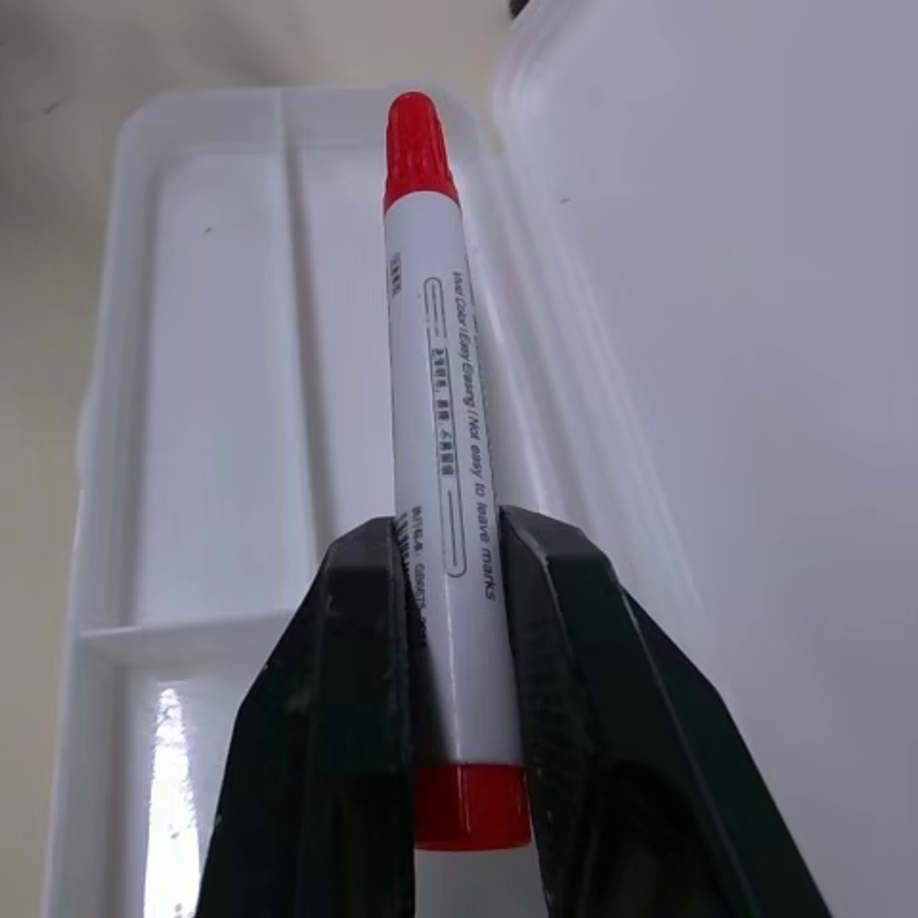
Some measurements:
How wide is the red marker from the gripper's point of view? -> 1.2 cm
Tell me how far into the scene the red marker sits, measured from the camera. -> 9.3 cm
